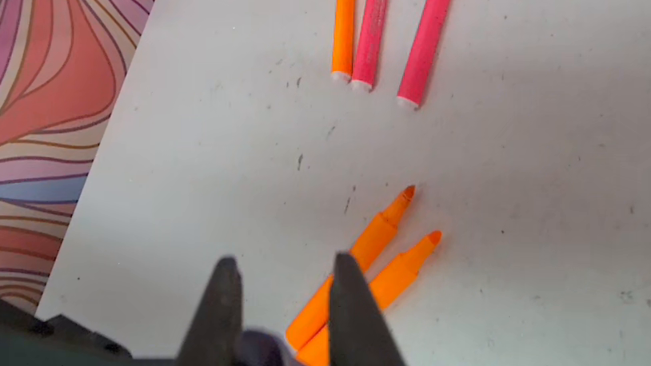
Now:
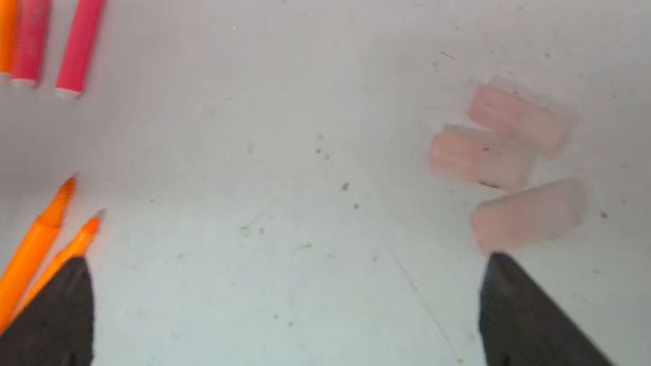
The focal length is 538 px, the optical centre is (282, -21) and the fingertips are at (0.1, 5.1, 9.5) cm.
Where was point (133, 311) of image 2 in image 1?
[480, 335]
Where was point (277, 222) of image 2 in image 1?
out of view
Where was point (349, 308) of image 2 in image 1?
out of view
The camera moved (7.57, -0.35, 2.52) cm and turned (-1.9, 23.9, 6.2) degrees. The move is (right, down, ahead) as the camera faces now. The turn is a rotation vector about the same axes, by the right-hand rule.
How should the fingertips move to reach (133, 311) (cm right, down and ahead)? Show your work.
Match in image 1: (480, 335)
Lens distortion: small
With the camera's turn undone = (480, 335) rotated by (1.9, -23.9, -6.2) degrees = (279, 276)
Disparity in x = 279 - 133 = 146 px
Pixels from centre = 279 - 282 = -3 px
Depth = (focal length × move right - pixels from centre × move ahead) / disparity = (538 × 7.57 - (-3) × 2.52) / 146 = (4072.66 - (-7.56)) / 146 = 4080.22 / 146 = 27.9 cm
Right of the camera ≈ -7.7 cm
Down from the camera ≈ 16.1 cm
Offset = (right, down, depth) - fingertips = (-7.7, 16.1, 27.9) - (0.1, 5.1, 9.5) = (-7.8, 11.0, 18.4) cm
Between the fingers? no
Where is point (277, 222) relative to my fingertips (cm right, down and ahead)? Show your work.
Match in image 1: out of view, so can't triangulate
Estimated depth ≈ 26.6 cm
Right of the camera ≈ -0.2 cm
Down from the camera ≈ 11.2 cm
Offset = (right, down, depth) - fingertips = (-0.2, 11.2, 26.6) - (0.1, 5.1, 9.5) = (-0.3, 6.1, 17.1) cm
Between the fingers? no
